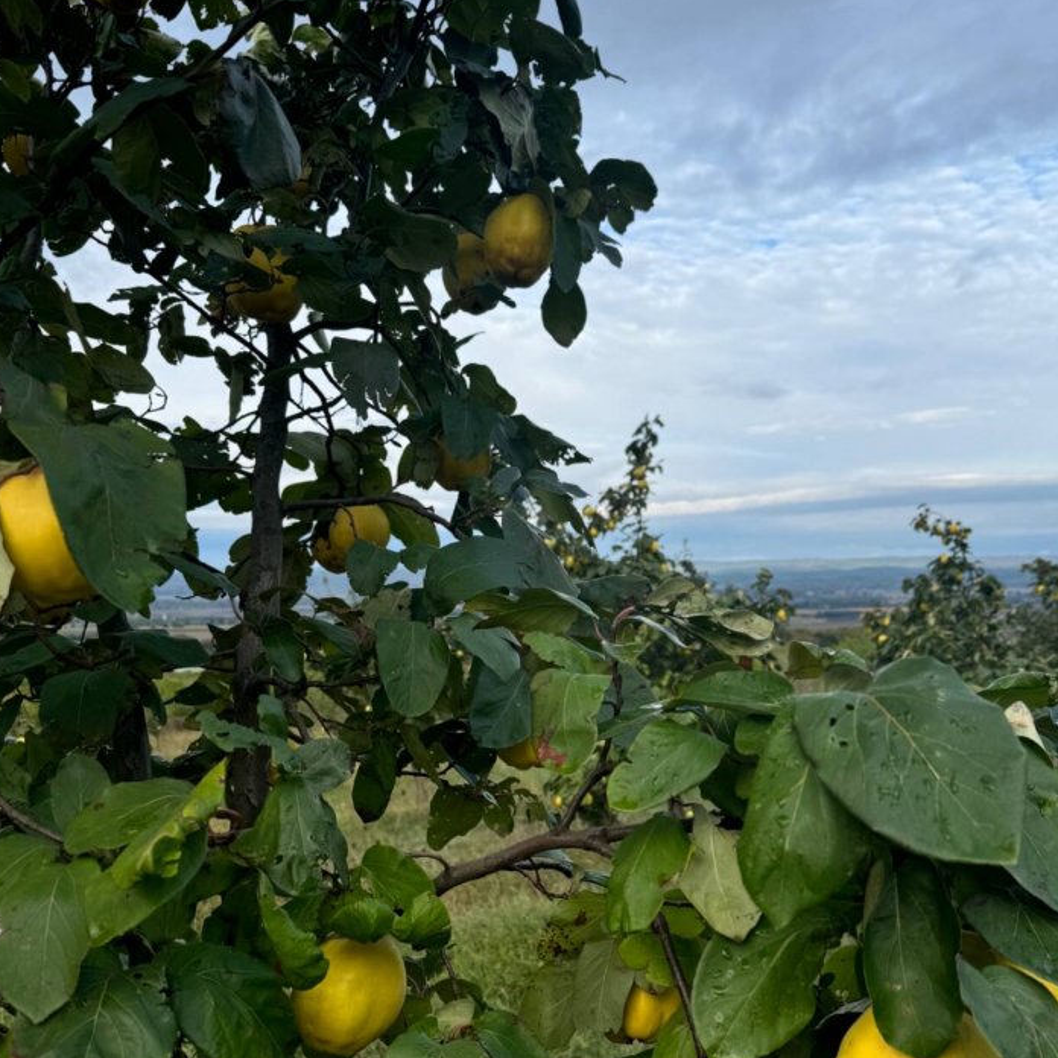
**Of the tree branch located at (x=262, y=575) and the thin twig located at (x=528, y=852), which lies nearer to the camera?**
The thin twig.

